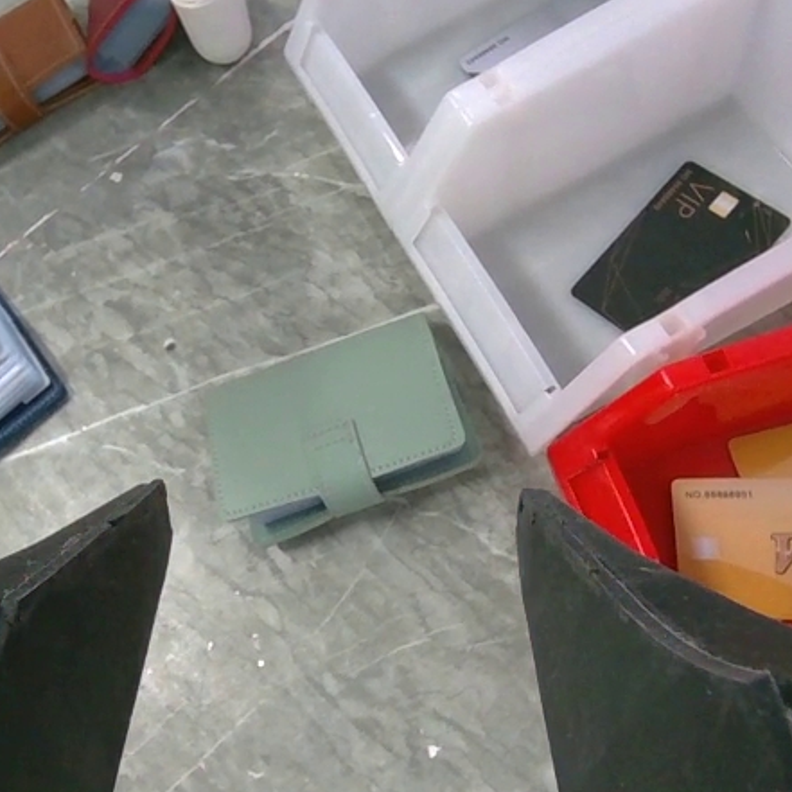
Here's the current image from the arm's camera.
Question: In the frame, which way do you look from the grey-green wallet to find the card holder @ 8,76: down or up?
Answer: up

Question: Relative to the card holder @ 8,76, tell me if the grey-green wallet is right or left in the image.
Answer: right

Question: Is the grey-green wallet narrow enough for a 200 mm grip? (Y/N)
Answer: Y

